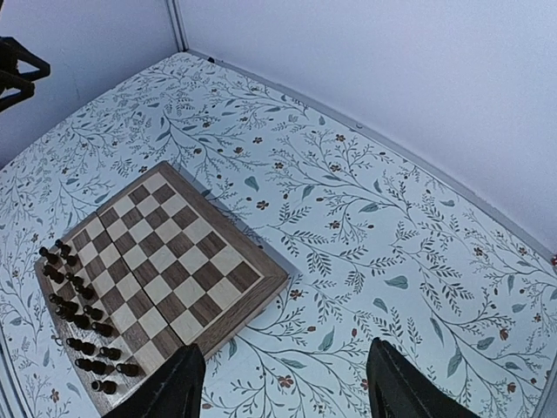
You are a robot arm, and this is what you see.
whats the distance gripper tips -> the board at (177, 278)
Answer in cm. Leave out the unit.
27.9

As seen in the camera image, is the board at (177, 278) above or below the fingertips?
above

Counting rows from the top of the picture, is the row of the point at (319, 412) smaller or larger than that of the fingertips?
larger

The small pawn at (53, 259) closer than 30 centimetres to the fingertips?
no

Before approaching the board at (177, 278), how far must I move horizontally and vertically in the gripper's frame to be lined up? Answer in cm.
12.6 left and 13.6 down

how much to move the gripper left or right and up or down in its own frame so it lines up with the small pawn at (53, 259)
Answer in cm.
33.9 left and 13.2 down

